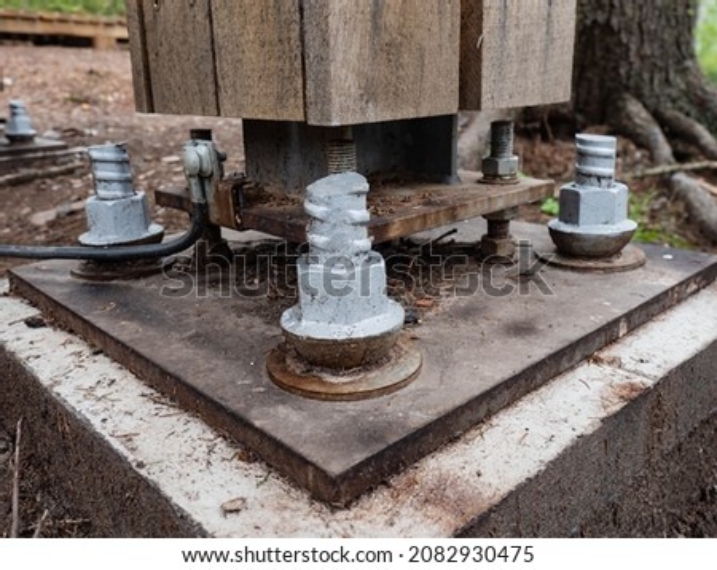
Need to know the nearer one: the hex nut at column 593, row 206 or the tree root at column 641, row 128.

the hex nut

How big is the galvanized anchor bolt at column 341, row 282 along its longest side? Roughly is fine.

151 mm

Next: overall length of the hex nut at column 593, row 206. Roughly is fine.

66 mm

